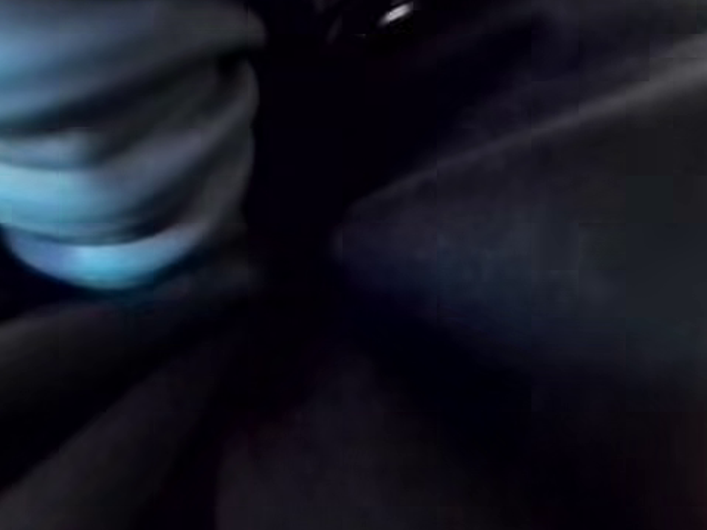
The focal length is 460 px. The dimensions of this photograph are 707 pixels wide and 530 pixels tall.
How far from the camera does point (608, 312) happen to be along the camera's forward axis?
71mm

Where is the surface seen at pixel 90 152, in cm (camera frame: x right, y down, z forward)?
(-3.6, -1.5, 6.3)

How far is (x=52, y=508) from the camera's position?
0.059m

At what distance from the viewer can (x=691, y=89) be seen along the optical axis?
3.23 inches

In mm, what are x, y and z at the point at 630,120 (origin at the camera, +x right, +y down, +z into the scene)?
(45, -23, 84)

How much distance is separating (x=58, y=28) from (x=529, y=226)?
71 mm

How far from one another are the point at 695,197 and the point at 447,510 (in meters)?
0.058

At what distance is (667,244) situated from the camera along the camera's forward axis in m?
0.073

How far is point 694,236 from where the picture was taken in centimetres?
7.2

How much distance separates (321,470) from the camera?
71 millimetres

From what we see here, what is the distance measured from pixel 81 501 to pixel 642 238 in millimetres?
90

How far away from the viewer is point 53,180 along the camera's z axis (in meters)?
0.064

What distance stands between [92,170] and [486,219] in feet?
0.205

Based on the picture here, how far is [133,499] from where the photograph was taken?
6.4cm

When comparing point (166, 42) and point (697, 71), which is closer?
point (166, 42)

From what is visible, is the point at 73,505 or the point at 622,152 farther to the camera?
the point at 622,152

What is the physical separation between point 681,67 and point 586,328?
5.1cm

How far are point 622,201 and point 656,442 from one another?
0.119 feet

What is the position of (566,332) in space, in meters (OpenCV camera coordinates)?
(0.032, 0.010, 0.072)

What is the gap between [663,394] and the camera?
0.209ft

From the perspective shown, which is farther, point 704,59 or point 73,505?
point 704,59
